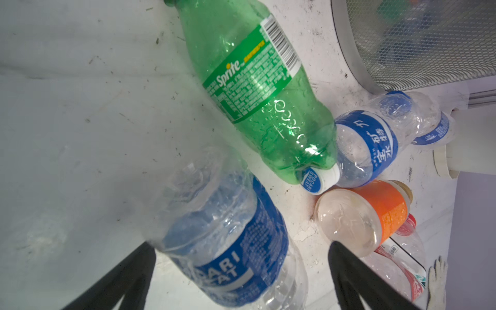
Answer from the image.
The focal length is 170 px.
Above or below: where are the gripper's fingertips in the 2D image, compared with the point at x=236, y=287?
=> Above
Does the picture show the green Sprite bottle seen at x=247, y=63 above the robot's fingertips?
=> Yes
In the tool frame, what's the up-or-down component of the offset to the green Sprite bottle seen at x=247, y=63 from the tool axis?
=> 8.6 centimeters up
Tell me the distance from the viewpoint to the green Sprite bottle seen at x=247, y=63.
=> About 9.1 centimeters
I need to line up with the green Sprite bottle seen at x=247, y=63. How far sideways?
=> 0.3 centimeters to the right
